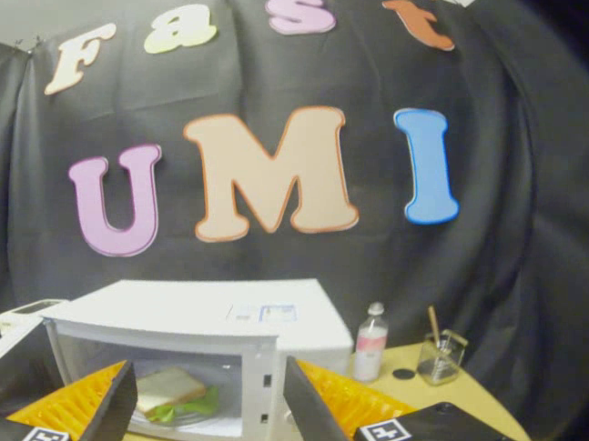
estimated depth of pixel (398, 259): 26 inches.
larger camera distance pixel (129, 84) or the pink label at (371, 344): Pixel (129, 84).
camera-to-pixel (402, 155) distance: 26 inches.
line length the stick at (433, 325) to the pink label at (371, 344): 7 inches.
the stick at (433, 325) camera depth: 22 inches.
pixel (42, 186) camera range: 23 inches.
